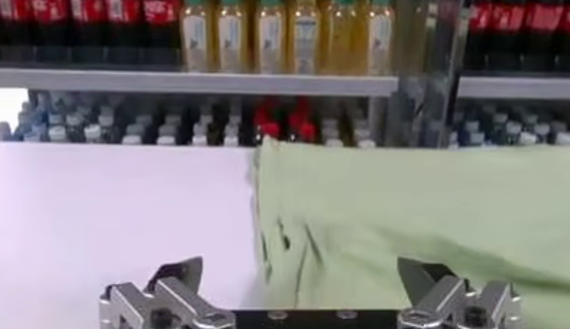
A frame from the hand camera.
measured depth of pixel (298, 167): 41.4 centimetres.
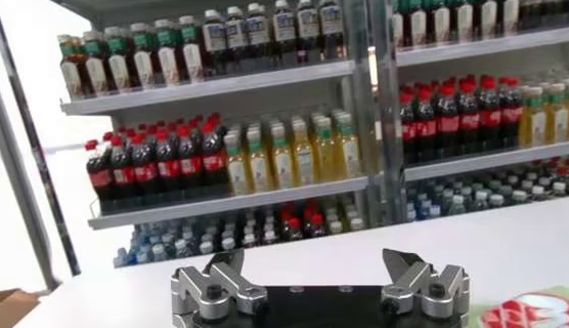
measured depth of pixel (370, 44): 90.1 centimetres.
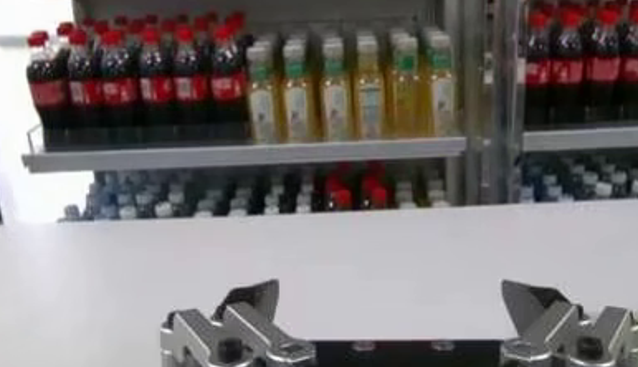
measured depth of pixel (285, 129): 112.2 centimetres.
